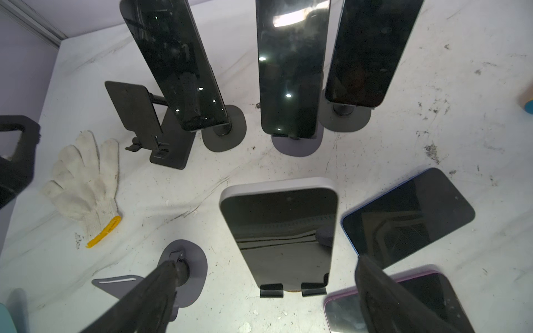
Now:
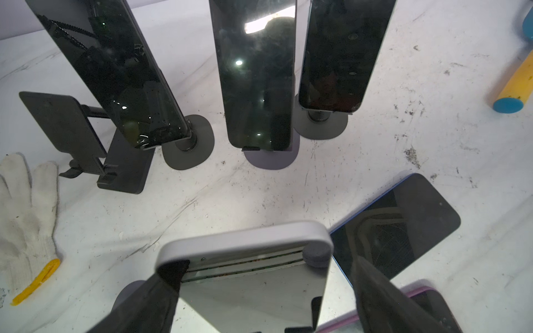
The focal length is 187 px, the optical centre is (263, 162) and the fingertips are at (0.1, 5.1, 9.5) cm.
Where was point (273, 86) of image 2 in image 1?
[303, 81]
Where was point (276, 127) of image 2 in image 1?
[303, 117]
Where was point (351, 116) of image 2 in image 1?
[374, 111]
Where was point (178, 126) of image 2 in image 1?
[220, 113]
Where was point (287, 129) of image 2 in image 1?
[313, 118]
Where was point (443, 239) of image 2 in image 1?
[455, 229]
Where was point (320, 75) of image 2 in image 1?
[348, 70]
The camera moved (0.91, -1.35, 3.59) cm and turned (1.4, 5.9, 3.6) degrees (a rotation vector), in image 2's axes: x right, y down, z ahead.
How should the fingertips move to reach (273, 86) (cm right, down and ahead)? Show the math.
In image 1: (303, 81)
Lens distortion: small
Without the rotation = (303, 81) rotated by (-1.4, -5.9, -3.6) degrees = (278, 86)
Shift in x = 278 − 273 = 5 px, too small to triangulate
Depth by eye ≈ 17.6 cm
Right of the camera ≈ 1.0 cm
Down from the camera ≈ -6.7 cm
From the fingertips = (right, down, depth) − fingertips = (1.0, -6.7, 17.6) − (0.1, 5.1, 9.5) = (0.9, -11.8, 8.1) cm
Between the fingers? no
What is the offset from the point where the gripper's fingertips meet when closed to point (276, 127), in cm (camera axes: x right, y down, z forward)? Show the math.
In image 1: (303, 117)
Lens distortion: small
Without the rotation = (303, 117) rotated by (-1.4, -5.9, -3.6) degrees = (280, 121)
Shift in y = 121 − 127 = -6 px, too small to triangulate
Depth by eye ≈ 19.6 cm
Right of the camera ≈ 1.4 cm
Down from the camera ≈ -3.4 cm
From the fingertips = (right, down, depth) − fingertips = (1.4, -3.4, 19.6) − (0.1, 5.1, 9.5) = (1.3, -8.5, 10.1) cm
Between the fingers? no
